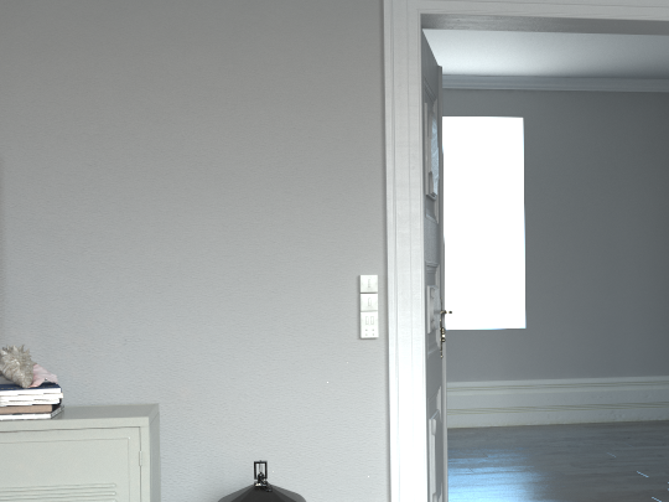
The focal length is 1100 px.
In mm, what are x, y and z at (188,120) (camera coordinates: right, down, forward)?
(-485, -435, 3788)

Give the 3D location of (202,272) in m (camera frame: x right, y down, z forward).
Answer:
(-0.44, 0.07, 3.77)

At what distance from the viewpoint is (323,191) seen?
382 centimetres

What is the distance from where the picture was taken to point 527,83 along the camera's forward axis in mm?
8628

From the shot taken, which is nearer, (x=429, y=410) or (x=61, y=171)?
(x=61, y=171)

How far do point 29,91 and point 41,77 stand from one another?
6 cm

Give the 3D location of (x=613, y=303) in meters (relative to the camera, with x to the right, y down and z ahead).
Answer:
(2.24, 0.41, 8.66)

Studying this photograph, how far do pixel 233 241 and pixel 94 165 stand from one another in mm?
515

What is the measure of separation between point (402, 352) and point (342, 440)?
14.5 inches

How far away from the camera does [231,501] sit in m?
3.30

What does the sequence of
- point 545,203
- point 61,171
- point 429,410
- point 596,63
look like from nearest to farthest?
point 61,171 → point 429,410 → point 596,63 → point 545,203

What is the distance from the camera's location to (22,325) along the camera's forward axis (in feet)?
12.2

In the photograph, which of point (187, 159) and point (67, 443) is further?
point (187, 159)

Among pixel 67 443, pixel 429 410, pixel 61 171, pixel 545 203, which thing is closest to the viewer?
pixel 67 443

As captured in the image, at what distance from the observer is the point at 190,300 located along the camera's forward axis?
377 cm

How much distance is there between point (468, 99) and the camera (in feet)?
28.3

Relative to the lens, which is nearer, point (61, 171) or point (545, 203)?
point (61, 171)

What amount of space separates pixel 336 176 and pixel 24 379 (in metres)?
1.23

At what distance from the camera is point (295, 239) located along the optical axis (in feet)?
12.5

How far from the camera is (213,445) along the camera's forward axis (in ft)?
12.3

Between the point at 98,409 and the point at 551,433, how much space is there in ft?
17.1

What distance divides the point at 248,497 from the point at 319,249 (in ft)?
3.04

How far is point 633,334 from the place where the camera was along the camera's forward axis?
28.4 feet
